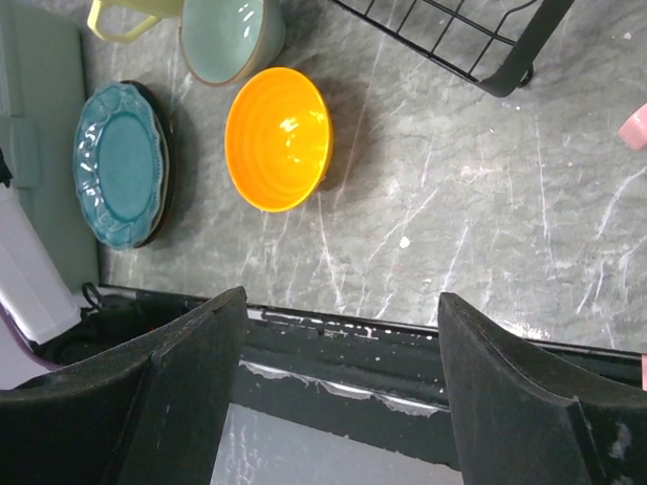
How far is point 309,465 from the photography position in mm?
486

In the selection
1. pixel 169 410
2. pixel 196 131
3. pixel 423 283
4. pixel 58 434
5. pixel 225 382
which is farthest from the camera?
pixel 196 131

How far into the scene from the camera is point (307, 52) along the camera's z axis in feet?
1.443

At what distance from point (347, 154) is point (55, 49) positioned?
1.618 feet

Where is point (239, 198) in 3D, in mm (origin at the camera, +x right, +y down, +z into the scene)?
(-93, -49, 518)

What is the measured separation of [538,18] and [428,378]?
0.939 ft

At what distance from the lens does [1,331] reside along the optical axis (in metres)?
0.788

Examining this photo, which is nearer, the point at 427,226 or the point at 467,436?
the point at 467,436

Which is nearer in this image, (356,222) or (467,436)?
(467,436)

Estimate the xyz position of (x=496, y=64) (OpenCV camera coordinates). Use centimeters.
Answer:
(13.0, -13.4, 33.2)

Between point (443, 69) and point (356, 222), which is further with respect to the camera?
point (356, 222)

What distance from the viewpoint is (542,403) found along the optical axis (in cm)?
6.1

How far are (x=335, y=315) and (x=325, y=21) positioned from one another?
281 millimetres

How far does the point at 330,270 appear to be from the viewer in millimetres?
448

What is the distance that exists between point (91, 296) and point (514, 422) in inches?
29.13

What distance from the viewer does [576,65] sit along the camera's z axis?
0.299 m

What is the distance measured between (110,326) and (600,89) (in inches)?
22.82

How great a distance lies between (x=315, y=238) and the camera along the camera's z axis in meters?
0.455

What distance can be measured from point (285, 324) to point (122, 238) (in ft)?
0.832

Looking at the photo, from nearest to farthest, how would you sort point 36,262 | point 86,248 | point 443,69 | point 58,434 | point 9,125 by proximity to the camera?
point 58,434 < point 443,69 < point 36,262 < point 9,125 < point 86,248

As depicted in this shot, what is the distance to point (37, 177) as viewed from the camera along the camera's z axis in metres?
0.627

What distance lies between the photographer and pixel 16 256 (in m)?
0.450

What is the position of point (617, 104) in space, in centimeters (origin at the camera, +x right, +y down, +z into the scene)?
(19.5, -9.2, 28.6)
